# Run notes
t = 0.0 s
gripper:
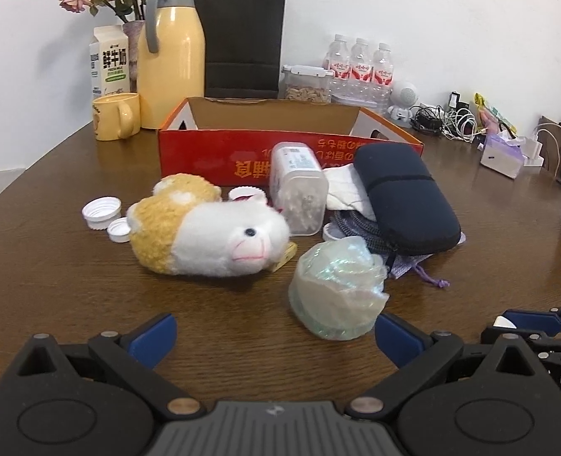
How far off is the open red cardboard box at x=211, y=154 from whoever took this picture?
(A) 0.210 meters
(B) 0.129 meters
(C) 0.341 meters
C
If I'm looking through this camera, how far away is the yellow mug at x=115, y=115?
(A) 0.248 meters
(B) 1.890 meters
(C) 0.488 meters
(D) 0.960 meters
C
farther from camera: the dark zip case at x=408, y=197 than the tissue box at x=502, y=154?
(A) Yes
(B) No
B
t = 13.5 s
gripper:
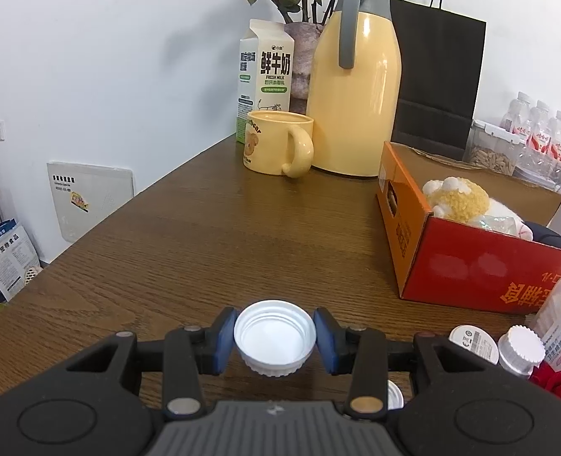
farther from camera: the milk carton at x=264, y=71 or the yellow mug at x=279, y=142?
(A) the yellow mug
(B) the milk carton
B
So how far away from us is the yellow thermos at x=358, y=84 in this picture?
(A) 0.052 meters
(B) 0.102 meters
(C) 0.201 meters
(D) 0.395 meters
D
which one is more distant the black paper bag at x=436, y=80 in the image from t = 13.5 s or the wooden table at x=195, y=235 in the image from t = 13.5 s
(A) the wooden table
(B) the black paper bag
B
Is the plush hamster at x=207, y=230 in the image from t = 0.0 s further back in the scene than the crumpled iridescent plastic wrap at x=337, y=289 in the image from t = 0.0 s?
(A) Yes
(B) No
A
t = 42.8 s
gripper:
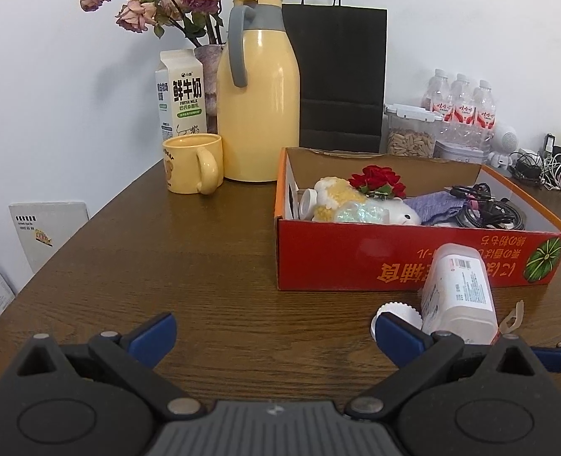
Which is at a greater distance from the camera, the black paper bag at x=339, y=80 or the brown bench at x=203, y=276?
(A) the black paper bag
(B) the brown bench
A
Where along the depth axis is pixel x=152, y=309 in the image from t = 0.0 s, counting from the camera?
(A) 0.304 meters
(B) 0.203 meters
B
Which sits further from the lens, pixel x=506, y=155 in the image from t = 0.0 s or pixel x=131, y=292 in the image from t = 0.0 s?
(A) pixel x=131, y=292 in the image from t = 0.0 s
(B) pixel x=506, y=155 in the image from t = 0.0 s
B
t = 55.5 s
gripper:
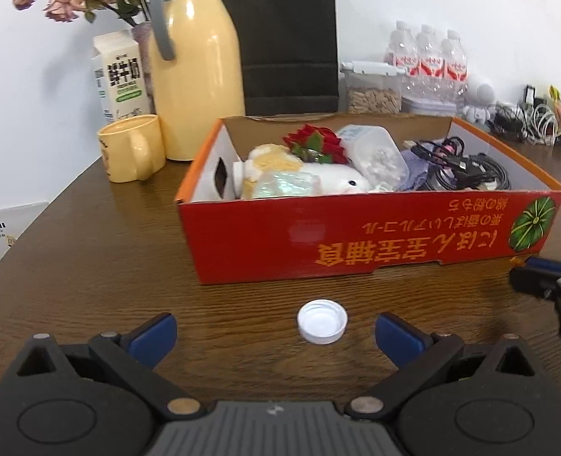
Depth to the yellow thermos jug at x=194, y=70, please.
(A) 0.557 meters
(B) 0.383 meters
B
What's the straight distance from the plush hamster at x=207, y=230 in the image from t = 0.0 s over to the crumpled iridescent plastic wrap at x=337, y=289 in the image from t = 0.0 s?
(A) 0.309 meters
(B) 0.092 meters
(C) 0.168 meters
B
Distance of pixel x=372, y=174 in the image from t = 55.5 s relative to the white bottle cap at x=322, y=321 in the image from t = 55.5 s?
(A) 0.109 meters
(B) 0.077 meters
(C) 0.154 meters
C
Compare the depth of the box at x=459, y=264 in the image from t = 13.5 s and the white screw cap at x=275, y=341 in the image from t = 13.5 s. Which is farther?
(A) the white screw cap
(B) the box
B
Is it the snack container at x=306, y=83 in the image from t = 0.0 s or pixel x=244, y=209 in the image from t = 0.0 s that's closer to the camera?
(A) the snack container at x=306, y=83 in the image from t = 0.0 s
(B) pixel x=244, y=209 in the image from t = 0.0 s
B
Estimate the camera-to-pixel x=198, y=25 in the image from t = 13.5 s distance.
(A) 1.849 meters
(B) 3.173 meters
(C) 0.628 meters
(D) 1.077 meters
C
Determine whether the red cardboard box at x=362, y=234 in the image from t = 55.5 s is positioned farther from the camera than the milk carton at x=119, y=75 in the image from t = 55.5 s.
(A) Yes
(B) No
B
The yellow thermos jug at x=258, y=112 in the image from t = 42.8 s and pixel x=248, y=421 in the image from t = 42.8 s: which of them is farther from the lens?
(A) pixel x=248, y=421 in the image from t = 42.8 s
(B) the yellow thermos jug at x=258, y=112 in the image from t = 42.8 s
B
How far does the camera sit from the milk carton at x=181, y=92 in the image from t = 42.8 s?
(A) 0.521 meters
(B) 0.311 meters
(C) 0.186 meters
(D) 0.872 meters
A
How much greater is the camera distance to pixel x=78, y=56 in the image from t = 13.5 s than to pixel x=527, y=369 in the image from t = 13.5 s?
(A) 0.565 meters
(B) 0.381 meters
A
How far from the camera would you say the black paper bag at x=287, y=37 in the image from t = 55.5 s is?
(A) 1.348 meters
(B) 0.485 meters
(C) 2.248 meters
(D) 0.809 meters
B
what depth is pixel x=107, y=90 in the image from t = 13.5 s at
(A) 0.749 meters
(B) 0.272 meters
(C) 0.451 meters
A
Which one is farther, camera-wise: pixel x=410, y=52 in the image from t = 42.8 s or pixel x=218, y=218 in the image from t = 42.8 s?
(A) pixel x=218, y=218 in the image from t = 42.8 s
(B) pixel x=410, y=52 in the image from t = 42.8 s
B
